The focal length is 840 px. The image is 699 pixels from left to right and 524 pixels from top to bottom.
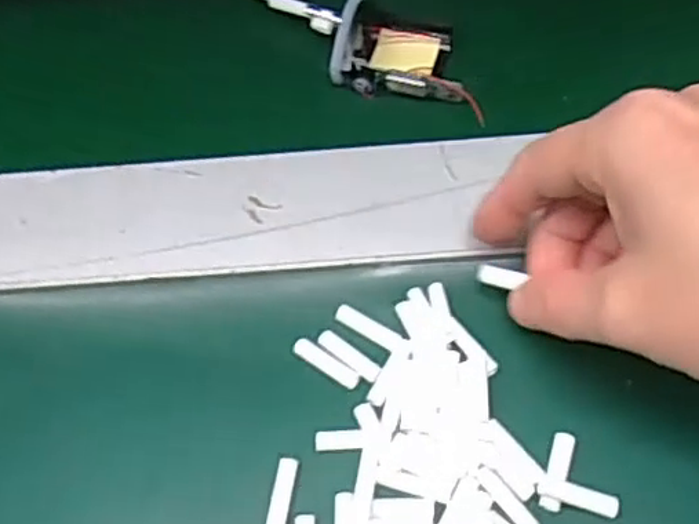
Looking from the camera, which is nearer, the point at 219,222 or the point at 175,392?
the point at 175,392

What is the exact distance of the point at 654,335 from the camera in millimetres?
195

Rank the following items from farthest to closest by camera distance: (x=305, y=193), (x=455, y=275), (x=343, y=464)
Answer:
(x=305, y=193) > (x=455, y=275) > (x=343, y=464)

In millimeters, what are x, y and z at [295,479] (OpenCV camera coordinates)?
(-16, 64, 248)

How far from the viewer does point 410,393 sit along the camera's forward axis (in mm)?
258

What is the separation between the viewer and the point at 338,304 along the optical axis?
274 mm

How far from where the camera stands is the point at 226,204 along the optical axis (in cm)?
30.1

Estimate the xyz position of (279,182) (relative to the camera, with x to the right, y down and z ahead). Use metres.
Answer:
(-0.026, -0.029, 0.306)

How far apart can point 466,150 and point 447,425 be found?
0.104 meters

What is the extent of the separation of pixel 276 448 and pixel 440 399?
2.04 inches

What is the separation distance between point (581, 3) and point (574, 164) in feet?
1.633

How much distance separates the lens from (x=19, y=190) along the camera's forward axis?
30.8 centimetres

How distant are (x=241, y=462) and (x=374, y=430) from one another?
0.041 metres

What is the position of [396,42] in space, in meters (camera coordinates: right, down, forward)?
(0.019, -0.090, 0.344)

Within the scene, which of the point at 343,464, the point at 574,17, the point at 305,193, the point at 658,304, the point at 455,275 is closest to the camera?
the point at 658,304

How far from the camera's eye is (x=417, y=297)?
0.273 m

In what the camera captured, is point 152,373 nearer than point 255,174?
Yes

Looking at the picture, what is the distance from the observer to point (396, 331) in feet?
0.878

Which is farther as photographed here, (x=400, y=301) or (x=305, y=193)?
(x=305, y=193)

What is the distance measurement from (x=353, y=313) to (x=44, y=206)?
122 mm

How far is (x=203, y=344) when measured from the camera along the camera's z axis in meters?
0.273

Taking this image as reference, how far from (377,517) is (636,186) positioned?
0.116 metres

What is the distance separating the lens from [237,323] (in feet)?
0.902
